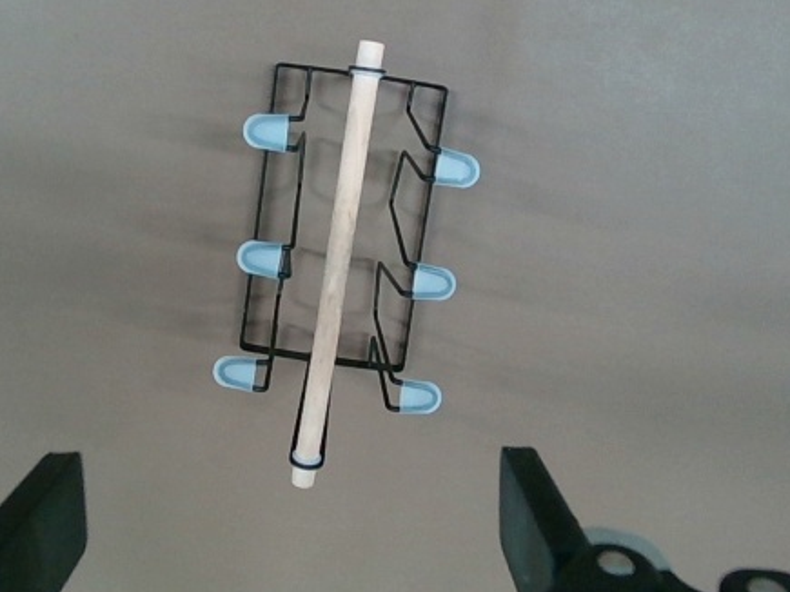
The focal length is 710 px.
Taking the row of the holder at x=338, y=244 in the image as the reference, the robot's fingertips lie below it.
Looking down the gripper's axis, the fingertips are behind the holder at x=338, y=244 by 9.4 inches.
